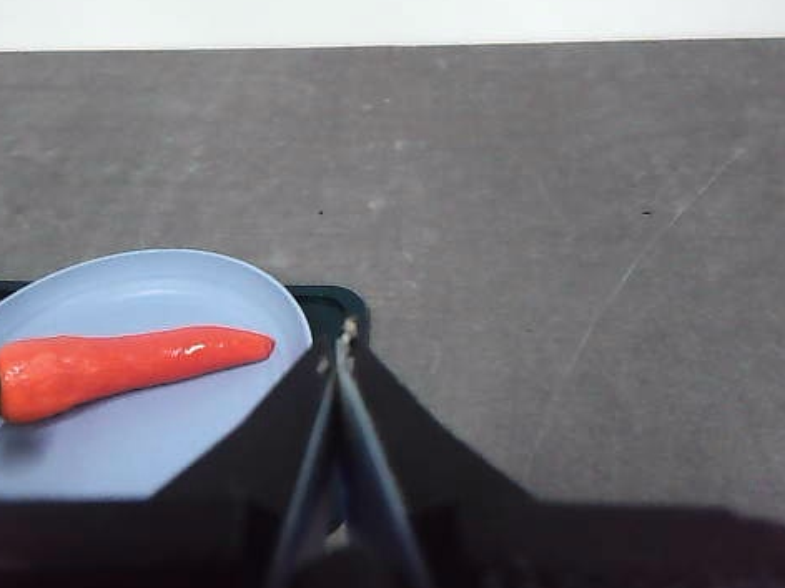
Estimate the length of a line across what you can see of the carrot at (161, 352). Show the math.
Physical span ≈ 13.0 cm
Endpoints: (0, 385), (260, 333)
Apparent span = √((260 − 0)² + (385 − 333)²) = 265 px
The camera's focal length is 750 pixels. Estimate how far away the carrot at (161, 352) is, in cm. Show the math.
Depth = focal length × physical span ÷ apparent span = 750 × 13.0 ÷ 265 = 36.8 cm
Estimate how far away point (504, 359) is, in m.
0.42
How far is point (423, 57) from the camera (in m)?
0.74
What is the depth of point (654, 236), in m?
0.50
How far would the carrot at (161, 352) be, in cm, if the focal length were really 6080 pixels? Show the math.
Depth = focal length × physical span ÷ apparent span = 6080 × 13.0 ÷ 265 = 298.3 cm
